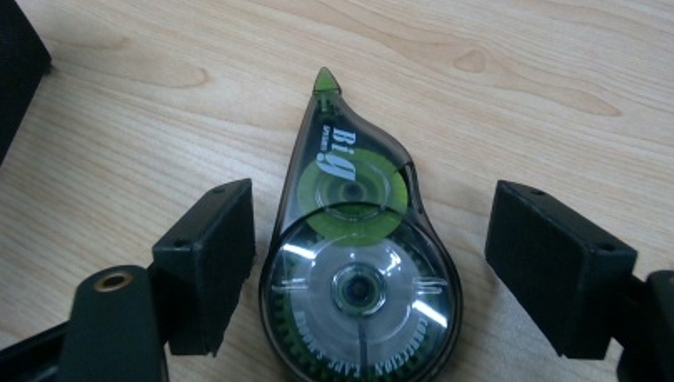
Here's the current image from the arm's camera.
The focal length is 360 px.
* **the spot at pixel <518, 324>–the pencil case at pixel <7, 80> distance:** 17.3 cm.
* **dist the spot at pixel <122, 90> to the spot at pixel <182, 287>:** 10.4 cm.
* **camera depth of the pencil case at pixel <7, 80>:** 11.6 cm.
* **distance from camera to the spot at pixel <236, 65>:** 14.2 cm.
* **depth separation the spot at pixel <518, 324> to the spot at pixel <122, 90>:** 3.6 cm.
* **distance between the spot at pixel <236, 65> and the spot at pixel <369, 256>:** 9.6 cm.
* **viewer distance to the spot at pixel <95, 107>:** 12.9 cm.
* **range to the spot at pixel <182, 287>:** 6.3 cm.
